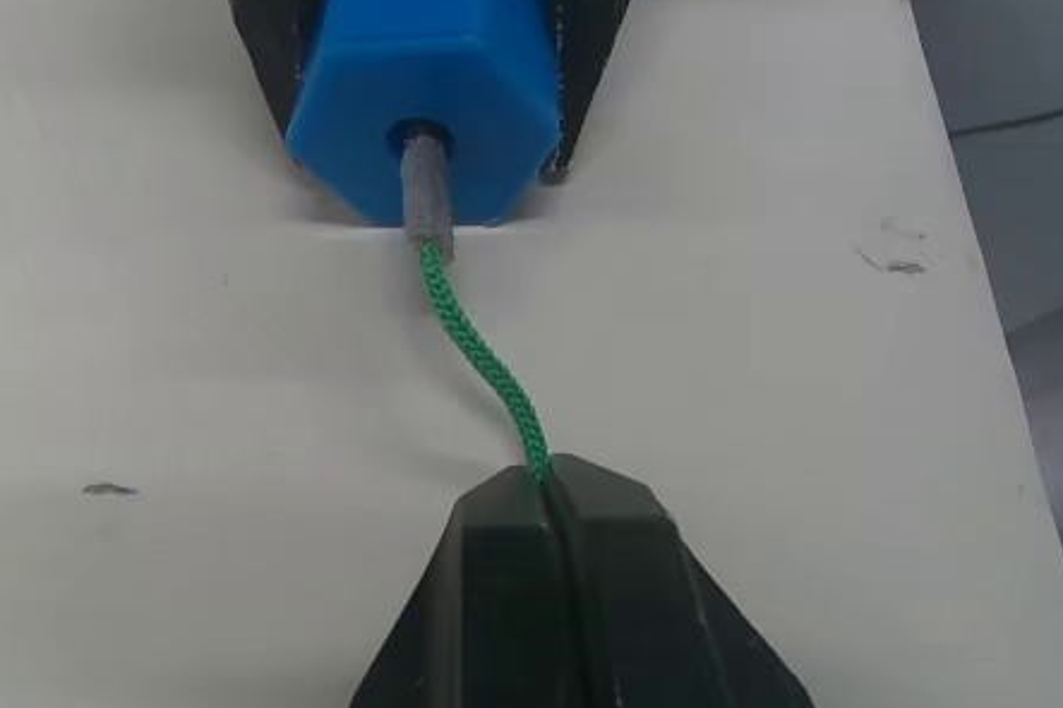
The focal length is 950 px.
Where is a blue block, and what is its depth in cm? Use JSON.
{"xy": [435, 30], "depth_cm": 9.8}
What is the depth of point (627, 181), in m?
0.125
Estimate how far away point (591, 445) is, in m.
0.108
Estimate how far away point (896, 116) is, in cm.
12.8
